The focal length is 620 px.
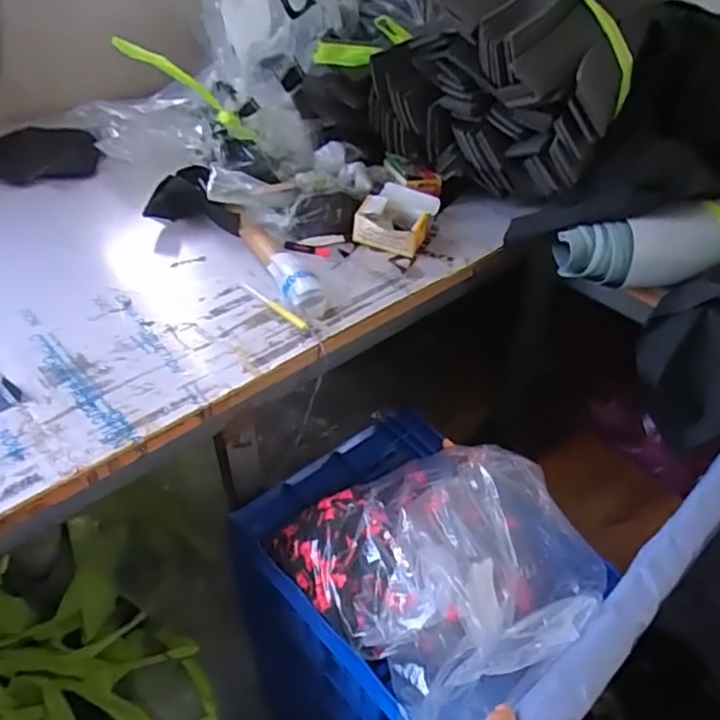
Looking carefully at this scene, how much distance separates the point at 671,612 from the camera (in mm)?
1051

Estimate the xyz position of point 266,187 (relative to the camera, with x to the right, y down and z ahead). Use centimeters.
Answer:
(-13.5, -25.4, 94.8)

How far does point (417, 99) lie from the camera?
3.345ft

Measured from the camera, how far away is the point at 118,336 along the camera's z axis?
2.491 feet

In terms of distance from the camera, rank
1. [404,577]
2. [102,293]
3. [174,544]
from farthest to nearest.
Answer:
[174,544] → [102,293] → [404,577]

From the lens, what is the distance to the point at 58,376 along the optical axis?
28.05 inches

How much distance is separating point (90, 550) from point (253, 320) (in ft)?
1.432

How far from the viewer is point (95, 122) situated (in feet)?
3.480

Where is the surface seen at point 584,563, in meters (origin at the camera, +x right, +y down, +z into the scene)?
(0.245, 0.222, 0.650)

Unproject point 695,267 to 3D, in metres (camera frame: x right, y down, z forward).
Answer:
(0.477, -0.131, 0.850)

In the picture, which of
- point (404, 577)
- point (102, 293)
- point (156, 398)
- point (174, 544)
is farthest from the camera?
point (174, 544)

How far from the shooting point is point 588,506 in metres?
0.934

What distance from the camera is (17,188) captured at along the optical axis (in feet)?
3.360

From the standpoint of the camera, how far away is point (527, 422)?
1.088 meters

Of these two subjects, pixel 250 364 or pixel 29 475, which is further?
pixel 250 364

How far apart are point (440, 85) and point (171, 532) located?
0.790 m

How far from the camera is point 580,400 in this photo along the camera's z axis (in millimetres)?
1051

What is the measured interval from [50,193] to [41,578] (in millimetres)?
584

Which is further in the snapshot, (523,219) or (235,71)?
(235,71)

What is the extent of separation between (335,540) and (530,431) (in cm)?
53.8

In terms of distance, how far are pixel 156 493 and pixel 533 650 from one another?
25.66 inches

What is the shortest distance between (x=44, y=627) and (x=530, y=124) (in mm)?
1029

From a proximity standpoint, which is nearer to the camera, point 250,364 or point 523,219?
point 250,364
